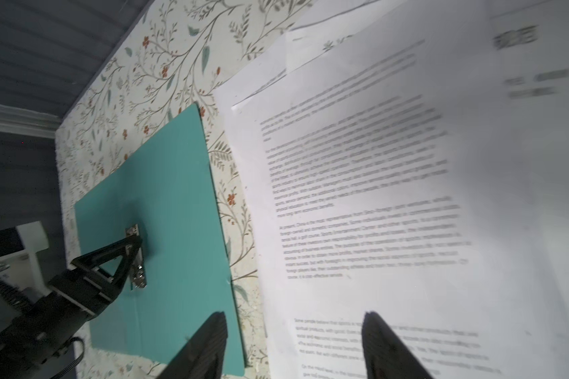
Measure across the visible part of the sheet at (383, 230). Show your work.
Physical size ≈ 21.1 cm
Opposite edges: (258, 263), (529, 193)
Apparent size = √((529 − 258)² + (263 − 193)²) = 280 px
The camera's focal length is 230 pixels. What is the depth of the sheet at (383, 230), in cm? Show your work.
Distance = focal length × physical size / apparent size = 230 × 21.1 / 280 = 17.3 cm
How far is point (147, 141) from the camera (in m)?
0.352
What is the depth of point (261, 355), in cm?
23.8
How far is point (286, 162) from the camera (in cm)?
21.6
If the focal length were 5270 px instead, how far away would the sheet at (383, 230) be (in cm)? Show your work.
Distance = focal length × physical size / apparent size = 5270 × 21.1 / 280 = 397.1 cm
